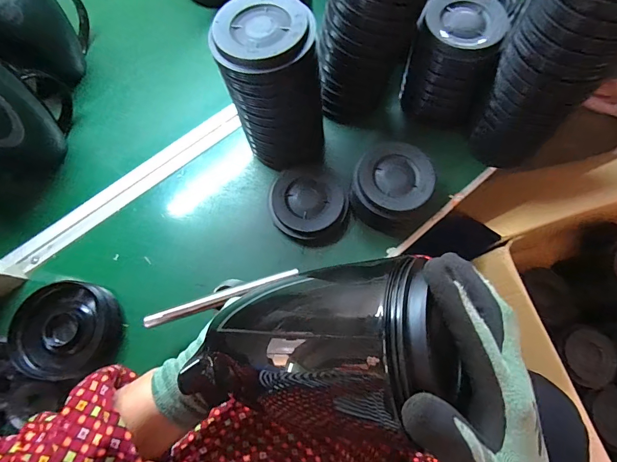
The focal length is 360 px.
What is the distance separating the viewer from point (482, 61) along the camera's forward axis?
19.46 inches

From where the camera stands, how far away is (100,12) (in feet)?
2.153

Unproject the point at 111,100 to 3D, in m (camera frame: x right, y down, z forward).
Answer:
(-0.348, -0.233, 0.645)

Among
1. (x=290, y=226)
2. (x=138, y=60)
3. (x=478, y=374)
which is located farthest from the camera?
(x=138, y=60)

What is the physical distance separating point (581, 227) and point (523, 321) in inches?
20.25

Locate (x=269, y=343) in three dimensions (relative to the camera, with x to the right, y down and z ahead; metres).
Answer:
(-0.038, 0.110, 0.362)

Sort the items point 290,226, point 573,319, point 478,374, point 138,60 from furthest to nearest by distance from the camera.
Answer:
point 573,319, point 138,60, point 290,226, point 478,374

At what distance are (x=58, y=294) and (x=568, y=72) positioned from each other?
715 mm

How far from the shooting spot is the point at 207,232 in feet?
1.859

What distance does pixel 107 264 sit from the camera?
55.4 centimetres

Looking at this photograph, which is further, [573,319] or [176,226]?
[573,319]

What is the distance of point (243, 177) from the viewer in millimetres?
584

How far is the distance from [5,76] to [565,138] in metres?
1.738

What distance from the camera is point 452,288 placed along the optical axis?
21.8 centimetres

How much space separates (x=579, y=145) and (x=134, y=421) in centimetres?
171.5

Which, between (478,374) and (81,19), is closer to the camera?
(478,374)

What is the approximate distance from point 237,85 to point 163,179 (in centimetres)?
21.9

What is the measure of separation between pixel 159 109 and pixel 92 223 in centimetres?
24.4

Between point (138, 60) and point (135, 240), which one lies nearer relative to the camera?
point (135, 240)

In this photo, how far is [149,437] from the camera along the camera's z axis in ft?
1.089

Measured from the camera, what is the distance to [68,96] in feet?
1.975

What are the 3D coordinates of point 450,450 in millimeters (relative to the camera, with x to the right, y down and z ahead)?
(75, 114, 190)

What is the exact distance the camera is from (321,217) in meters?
0.541
